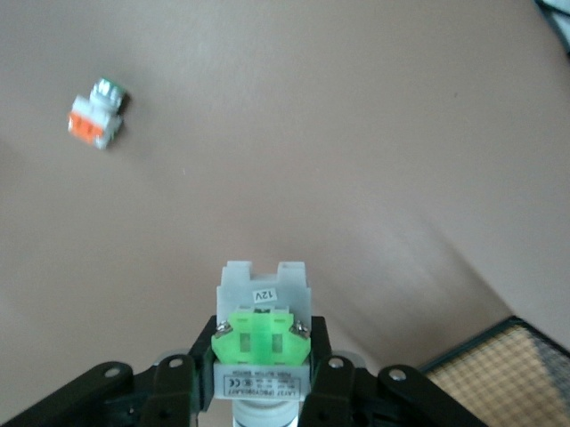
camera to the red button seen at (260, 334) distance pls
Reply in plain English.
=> Depth: 129 mm.
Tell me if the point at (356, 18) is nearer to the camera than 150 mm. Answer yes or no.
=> no
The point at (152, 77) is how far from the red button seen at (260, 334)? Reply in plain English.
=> About 327 mm.
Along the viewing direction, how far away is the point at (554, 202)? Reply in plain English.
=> I'd estimate 414 mm.
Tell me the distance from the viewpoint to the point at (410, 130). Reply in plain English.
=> It's about 386 mm away.
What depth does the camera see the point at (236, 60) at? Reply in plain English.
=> About 361 mm from the camera.
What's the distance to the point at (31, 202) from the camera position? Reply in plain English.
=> Close to 382 mm.
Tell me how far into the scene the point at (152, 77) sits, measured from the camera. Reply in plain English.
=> Estimated at 360 mm.
